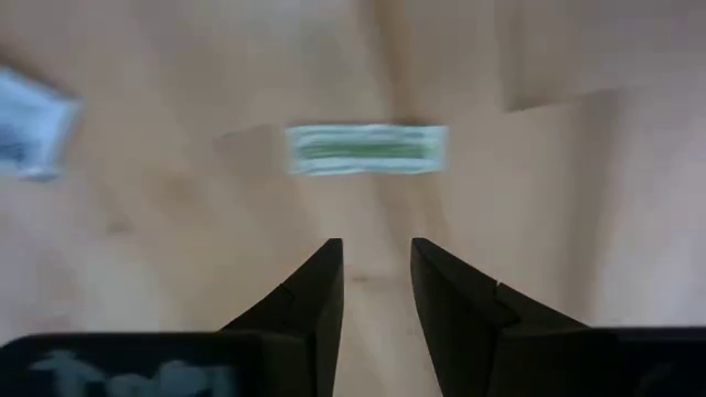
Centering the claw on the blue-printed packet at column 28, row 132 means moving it 5.7 inches left and 1.2 inches up.
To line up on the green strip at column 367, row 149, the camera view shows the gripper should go up.
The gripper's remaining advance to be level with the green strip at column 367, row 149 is 2.3 inches.
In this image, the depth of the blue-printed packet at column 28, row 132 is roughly 5.8 inches.
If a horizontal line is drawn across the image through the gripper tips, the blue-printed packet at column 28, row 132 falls above it.
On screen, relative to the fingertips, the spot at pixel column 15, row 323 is lower.
